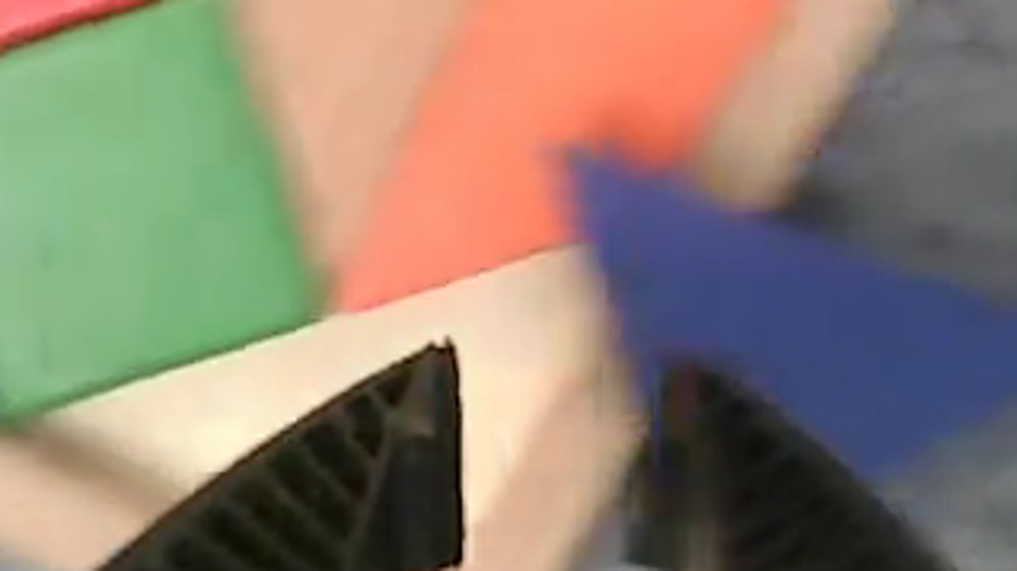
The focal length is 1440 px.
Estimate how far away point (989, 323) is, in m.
0.155
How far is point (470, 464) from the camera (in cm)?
15.5
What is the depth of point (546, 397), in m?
0.152
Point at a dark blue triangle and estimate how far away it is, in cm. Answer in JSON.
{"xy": [887, 358], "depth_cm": 15.1}
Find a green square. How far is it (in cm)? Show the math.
Location: (87, 173)
Edges: (42, 38), (153, 371)
Span in the image = √((153 - 42)² + (371 - 38)²) = 351 px
Real span ≈ 3.5 cm
Depth = focal length · real span / span in the image = 1440 · 3.5 / 351 = 14.4 cm
